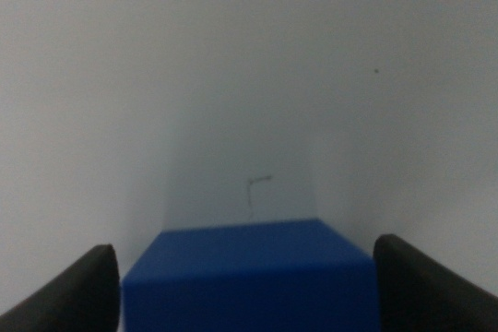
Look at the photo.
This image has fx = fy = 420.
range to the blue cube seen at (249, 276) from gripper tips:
1.6 centimetres
